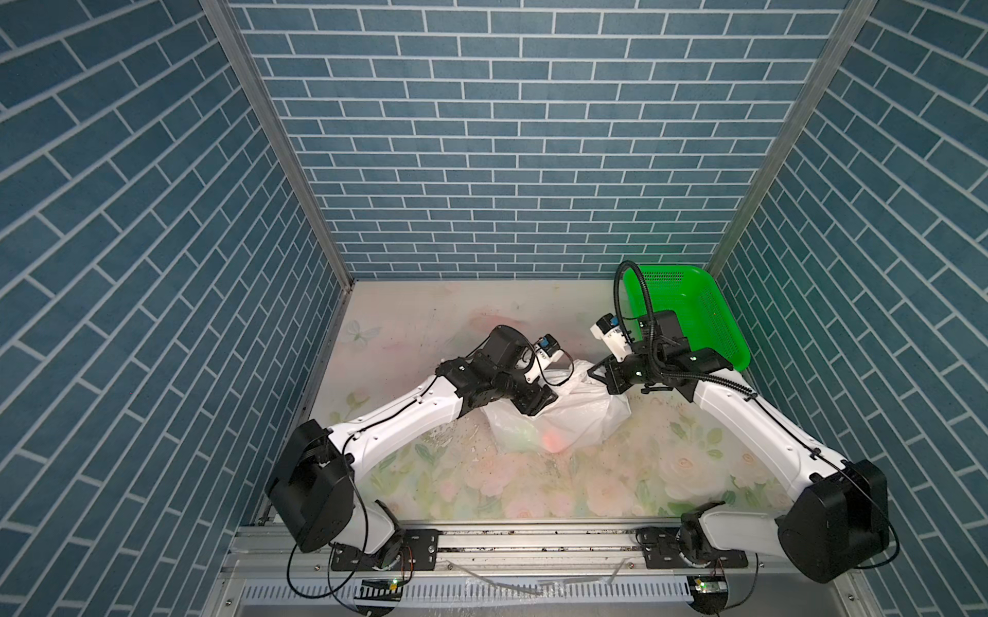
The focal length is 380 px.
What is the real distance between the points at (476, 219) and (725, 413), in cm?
81.0
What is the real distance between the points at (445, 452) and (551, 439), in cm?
25.3
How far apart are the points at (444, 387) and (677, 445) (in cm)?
63.2
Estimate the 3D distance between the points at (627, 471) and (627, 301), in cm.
46.5
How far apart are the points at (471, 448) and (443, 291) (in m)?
0.531
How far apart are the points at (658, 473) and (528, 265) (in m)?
0.704
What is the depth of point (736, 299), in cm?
114.0
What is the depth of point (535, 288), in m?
1.242
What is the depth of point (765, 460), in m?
0.483
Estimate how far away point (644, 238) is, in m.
1.152
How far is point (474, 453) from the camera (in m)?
0.882
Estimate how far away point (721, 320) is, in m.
1.051
